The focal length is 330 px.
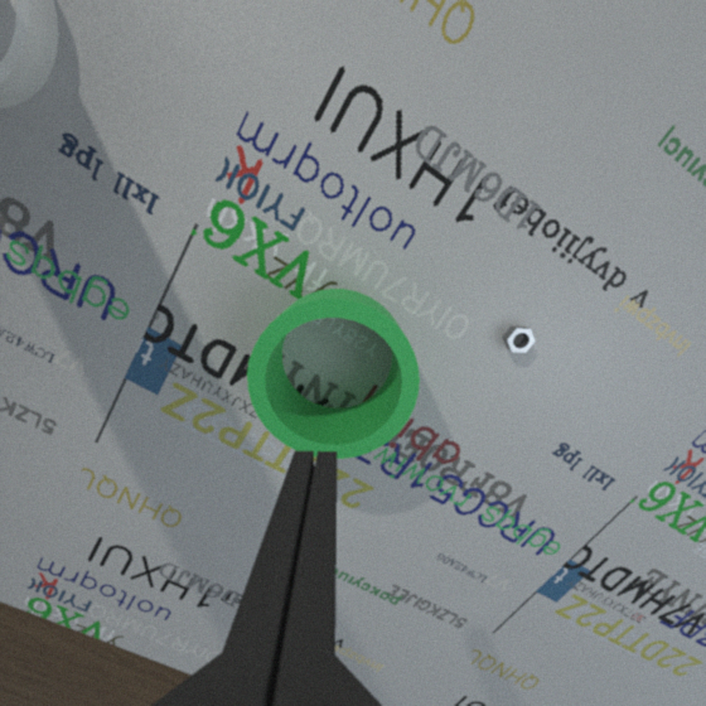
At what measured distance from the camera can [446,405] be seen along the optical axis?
242 millimetres

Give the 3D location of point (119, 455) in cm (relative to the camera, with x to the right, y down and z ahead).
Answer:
(-17.7, 7.8, 25.4)

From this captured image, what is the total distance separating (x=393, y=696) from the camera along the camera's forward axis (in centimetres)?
33.7

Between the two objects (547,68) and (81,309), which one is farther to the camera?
(81,309)

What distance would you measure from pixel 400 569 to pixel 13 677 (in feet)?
7.203

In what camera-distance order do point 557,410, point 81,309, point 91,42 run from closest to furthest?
point 91,42 < point 81,309 < point 557,410

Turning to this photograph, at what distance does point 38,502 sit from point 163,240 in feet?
0.779

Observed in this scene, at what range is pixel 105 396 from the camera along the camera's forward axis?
23.9cm

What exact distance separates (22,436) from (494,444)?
35.3 centimetres

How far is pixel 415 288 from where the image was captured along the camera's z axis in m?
0.218

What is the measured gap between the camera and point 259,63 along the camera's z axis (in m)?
0.182

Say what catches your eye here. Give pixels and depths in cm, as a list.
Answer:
- nut (525, 342): 22.4 cm

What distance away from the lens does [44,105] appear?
0.187m

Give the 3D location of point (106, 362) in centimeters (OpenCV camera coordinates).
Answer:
(-17.1, 0.7, 23.2)

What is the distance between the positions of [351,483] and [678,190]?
288 mm

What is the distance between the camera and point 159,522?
27.2 cm

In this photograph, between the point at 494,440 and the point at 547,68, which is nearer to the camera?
the point at 547,68

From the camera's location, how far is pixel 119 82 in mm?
184
